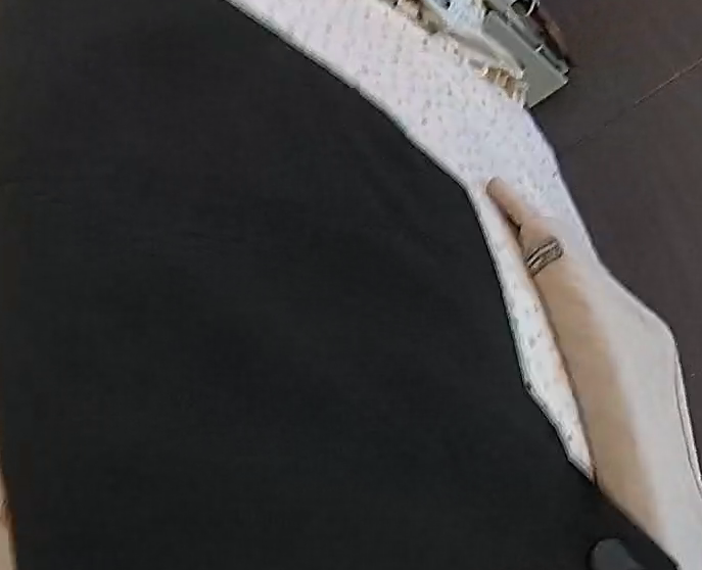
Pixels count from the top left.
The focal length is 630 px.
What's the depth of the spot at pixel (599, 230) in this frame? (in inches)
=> 62.6 in
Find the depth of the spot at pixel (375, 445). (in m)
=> 0.255 m
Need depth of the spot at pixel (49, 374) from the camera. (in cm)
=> 17.4 cm
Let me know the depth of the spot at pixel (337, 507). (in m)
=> 0.227 m
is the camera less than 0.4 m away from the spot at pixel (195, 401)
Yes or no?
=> yes
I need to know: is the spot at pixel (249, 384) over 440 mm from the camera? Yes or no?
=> no
